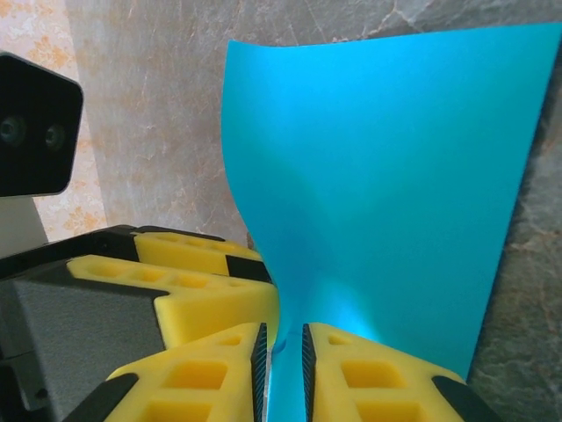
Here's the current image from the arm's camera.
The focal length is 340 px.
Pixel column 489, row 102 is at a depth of 62 mm.
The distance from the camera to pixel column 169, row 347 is 85 mm.
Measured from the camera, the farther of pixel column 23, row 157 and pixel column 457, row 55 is pixel column 23, row 157.
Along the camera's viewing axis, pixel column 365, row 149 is 85 mm out.
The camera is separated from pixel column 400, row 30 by 75 mm.
